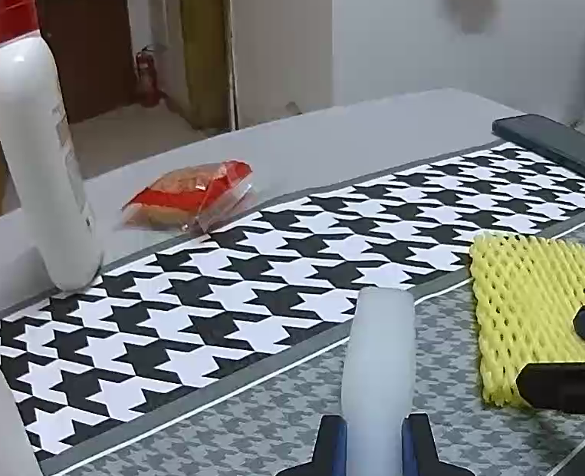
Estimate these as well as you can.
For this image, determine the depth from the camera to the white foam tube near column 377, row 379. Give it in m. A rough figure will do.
0.12
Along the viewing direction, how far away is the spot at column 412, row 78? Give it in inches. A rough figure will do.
56
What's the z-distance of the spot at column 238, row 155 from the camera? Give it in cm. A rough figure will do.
40
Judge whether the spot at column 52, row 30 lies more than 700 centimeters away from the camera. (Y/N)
N.
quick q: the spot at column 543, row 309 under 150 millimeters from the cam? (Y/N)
N.
